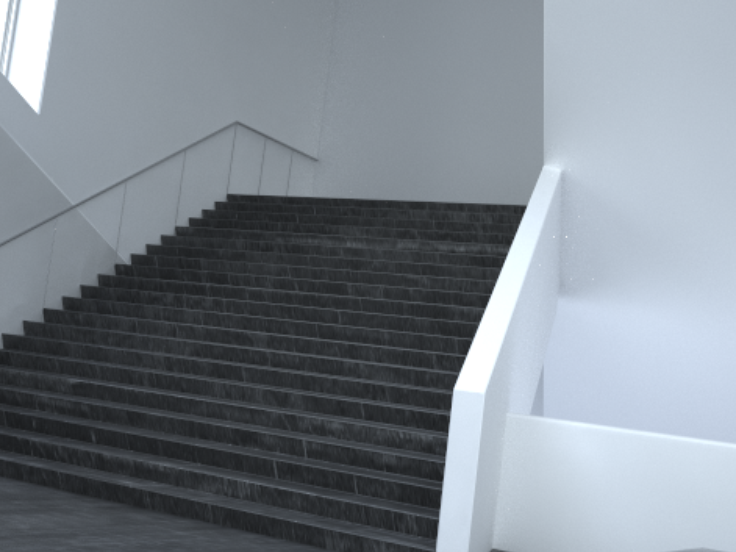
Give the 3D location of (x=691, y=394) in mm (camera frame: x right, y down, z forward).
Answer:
(3903, 1423, 16839)

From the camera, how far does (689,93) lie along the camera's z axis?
13.2 meters

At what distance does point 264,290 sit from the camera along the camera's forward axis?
15901mm

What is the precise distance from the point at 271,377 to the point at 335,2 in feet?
39.8

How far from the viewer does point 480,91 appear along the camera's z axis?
72.9 feet

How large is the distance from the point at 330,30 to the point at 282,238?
6.94 meters

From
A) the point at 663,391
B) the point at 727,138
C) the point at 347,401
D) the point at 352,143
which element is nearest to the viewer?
the point at 347,401

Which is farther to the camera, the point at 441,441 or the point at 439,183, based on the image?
the point at 439,183

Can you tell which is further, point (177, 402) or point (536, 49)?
point (536, 49)

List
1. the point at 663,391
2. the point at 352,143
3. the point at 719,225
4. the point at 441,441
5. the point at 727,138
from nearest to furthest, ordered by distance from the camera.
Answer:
1. the point at 441,441
2. the point at 727,138
3. the point at 719,225
4. the point at 663,391
5. the point at 352,143

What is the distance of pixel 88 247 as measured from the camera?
17229 mm

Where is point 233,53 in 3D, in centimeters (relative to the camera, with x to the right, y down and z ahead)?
(-200, -331, 2050)

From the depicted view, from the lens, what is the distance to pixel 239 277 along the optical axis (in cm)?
1663

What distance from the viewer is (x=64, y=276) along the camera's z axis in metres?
16.8

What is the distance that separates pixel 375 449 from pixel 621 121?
4.77 meters

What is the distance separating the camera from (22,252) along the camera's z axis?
52.1 ft

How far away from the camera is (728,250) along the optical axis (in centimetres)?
1449

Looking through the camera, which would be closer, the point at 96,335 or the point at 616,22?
the point at 616,22

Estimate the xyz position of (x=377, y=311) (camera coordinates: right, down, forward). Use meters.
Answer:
(0.10, 0.38, 15.03)

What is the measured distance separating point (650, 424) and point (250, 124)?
769 cm

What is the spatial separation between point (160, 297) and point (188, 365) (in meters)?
2.48

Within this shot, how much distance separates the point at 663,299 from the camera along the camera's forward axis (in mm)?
15832

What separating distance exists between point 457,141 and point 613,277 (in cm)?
676
